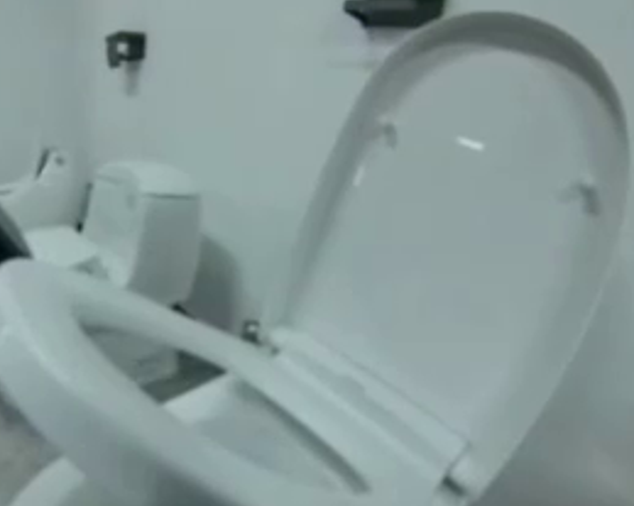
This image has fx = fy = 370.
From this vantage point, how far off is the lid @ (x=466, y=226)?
47.0 cm
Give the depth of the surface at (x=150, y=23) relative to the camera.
126.6 cm
